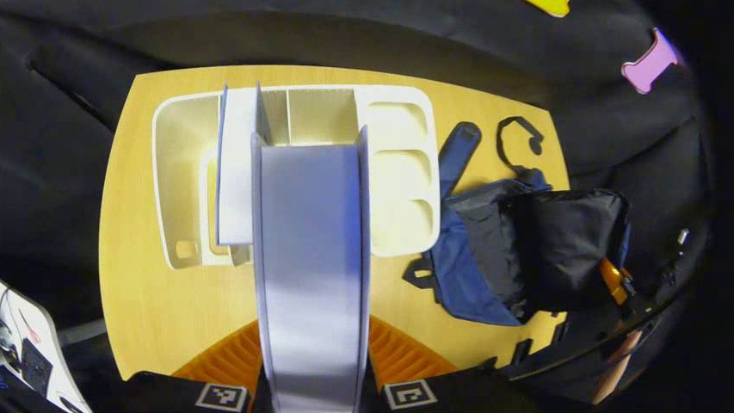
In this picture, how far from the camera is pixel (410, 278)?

46.4 centimetres

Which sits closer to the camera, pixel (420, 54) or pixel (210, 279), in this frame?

Pixel (210, 279)

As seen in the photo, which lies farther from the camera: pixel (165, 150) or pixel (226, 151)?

Pixel (165, 150)

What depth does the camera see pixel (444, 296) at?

46.1 centimetres

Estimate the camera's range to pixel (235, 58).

41.3 centimetres

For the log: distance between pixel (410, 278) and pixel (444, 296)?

7.9 centimetres

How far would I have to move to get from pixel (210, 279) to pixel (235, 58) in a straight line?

47.1 centimetres

